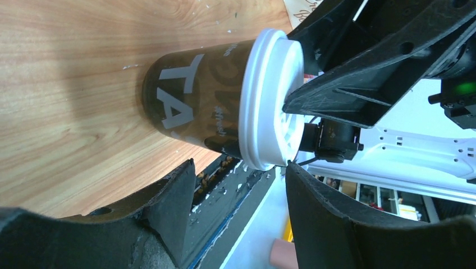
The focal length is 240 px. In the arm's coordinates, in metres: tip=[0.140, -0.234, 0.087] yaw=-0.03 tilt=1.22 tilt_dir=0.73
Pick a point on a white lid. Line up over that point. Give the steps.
White lid: pixel (270, 129)
Where the gripper would land: (143, 149)
Gap right in the image ≈ -0.012 m, ignoring height (the point only appears right of the landing spot because of the viewpoint)
Gap up in the image ≈ 0.026 m
Image right, in the arm's axes = (cos(yaw), sin(yaw)) = (cos(-0.03), sin(-0.03)) = (1.000, -0.030)
Image up, in the arm's axes = (-sin(yaw), cos(yaw)) = (0.030, 1.000)
Move = gap right * image right + gap up * image up = -0.012 * (1.000, -0.030) + 0.026 * (0.030, 1.000) = (-0.011, 0.026) m
Goal = tip + move = (0.140, -0.234) + (-0.011, 0.026) = (0.129, -0.208) m
Distance to move = sqrt((-0.011)^2 + 0.026^2) = 0.028 m
Already lined up (within 0.02 m)? 0.028 >= 0.02, so no
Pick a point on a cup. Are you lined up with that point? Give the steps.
Cup: pixel (217, 88)
Where the gripper would land: (143, 149)
Gap right in the image ≈ -0.011 m, ignoring height (the point only appears right of the landing spot because of the viewpoint)
Gap up in the image ≈ 0.046 m
Image right, in the arm's axes = (cos(yaw), sin(yaw)) = (cos(-0.03), sin(-0.03)) = (1.000, -0.030)
Image up, in the arm's axes = (-sin(yaw), cos(yaw)) = (0.030, 1.000)
Move = gap right * image right + gap up * image up = -0.011 * (1.000, -0.030) + 0.046 * (0.030, 1.000) = (-0.010, 0.046) m
Goal = tip + move = (0.140, -0.234) + (-0.010, 0.046) = (0.130, -0.188) m
Distance to move = sqrt((-0.010)^2 + 0.046^2) = 0.047 m
Lined up (within 0.02 m)? 0.047 >= 0.02, so no
